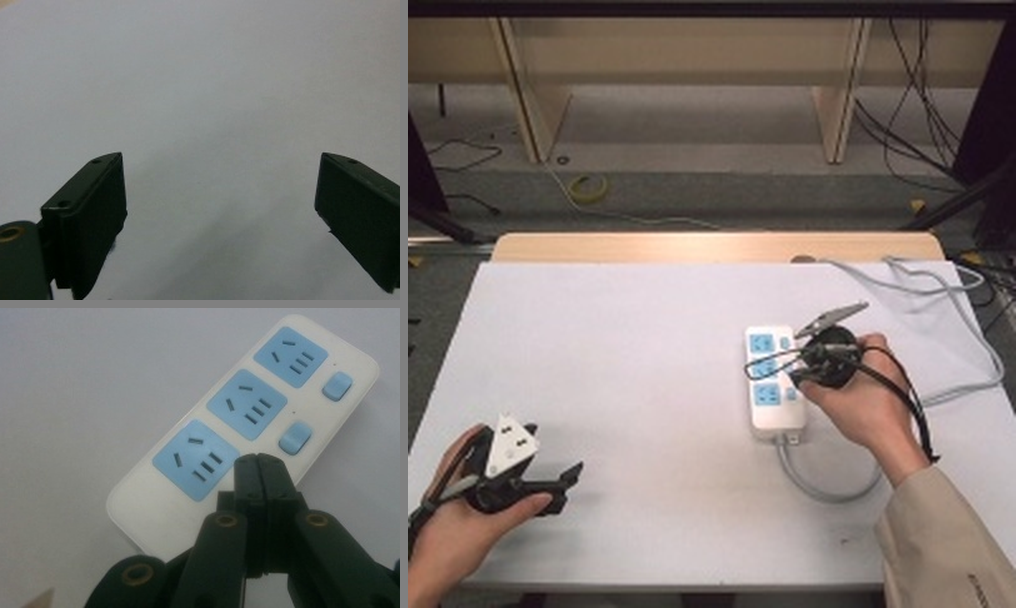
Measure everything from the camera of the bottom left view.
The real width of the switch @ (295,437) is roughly 0.012 m.
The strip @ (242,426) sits 0.148 m from the camera.
